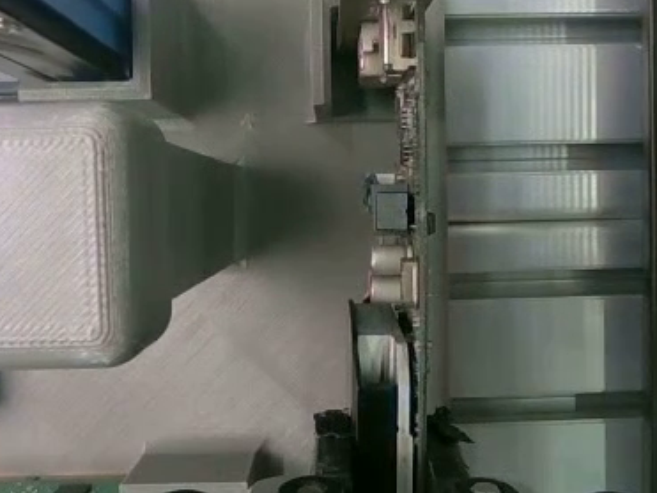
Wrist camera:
[INFO] the gpu at (401, 231) vs the point at (565, 266) closest: The gpu at (401, 231)
[INFO] camera depth of the point at (38, 197): 7 centimetres
[INFO] the point at (117, 469) camera distance: 22 centimetres
